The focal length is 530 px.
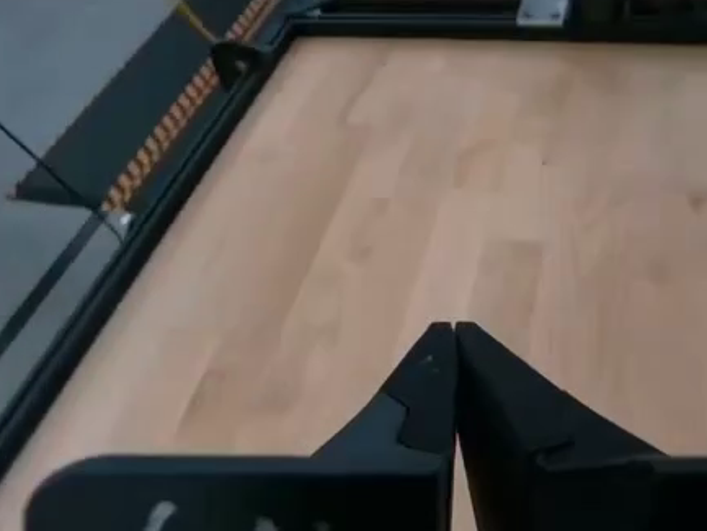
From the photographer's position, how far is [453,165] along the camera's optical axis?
49.5cm

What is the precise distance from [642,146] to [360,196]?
0.263 m

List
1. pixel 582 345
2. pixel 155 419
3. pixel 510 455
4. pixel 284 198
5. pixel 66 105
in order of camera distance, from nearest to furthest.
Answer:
pixel 510 455, pixel 582 345, pixel 155 419, pixel 284 198, pixel 66 105

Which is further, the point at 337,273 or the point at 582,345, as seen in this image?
the point at 337,273

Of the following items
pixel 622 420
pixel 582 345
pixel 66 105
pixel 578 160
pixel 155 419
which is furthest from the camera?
pixel 66 105

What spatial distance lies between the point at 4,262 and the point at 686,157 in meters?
2.100

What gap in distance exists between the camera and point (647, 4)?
0.541 meters

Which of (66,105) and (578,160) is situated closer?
(578,160)

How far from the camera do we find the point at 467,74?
1.871ft

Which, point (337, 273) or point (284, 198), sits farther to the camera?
point (284, 198)

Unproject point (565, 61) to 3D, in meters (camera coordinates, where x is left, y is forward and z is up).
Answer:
(-0.229, 0.547, 0.220)

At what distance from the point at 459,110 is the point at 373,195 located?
13.9 cm

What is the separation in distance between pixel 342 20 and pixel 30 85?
244.4 centimetres

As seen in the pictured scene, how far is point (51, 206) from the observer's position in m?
2.043

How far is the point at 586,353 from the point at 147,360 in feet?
1.121

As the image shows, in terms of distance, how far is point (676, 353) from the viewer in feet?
1.127

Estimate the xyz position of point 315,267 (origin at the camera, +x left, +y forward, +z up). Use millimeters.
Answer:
(31, 461, -1)

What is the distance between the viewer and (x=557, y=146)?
479mm

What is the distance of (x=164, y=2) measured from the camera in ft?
9.162

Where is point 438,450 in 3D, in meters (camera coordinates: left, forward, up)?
(-0.010, 0.060, -0.021)

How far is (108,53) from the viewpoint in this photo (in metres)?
2.581

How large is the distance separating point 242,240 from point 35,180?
6.657 ft

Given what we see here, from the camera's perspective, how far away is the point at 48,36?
2816 mm
